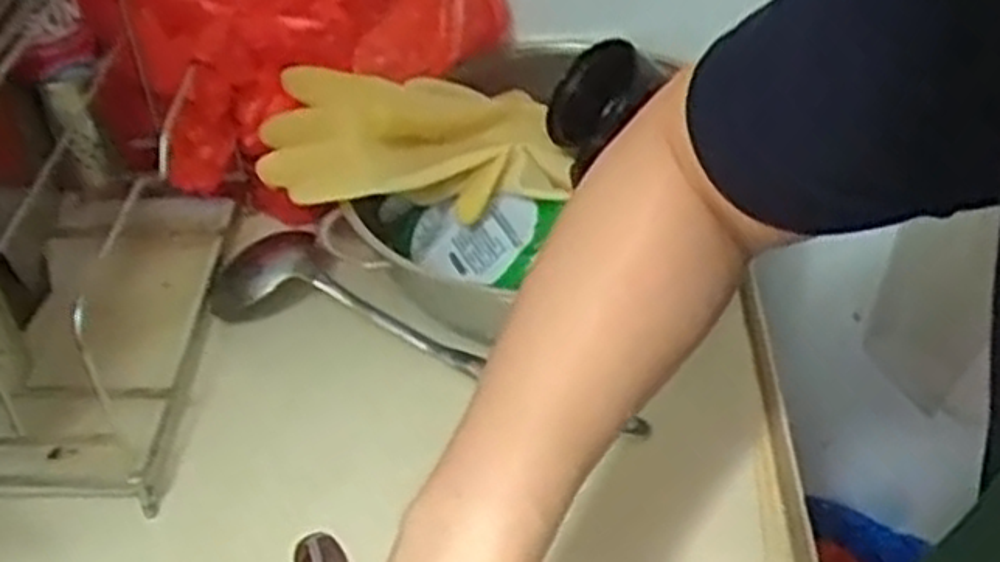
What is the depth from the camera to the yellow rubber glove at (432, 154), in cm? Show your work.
Edges: (260, 128), (569, 166)
True size parallel to the image plane ≈ 22.6 cm
Size in pixels = √((569 - 260)² + (166 - 128)²) = 311 px
Focal length ≈ 1050 px
Depth = focal length · true size / size in pixels = 1050 · 22.6 / 311 = 76.3 cm
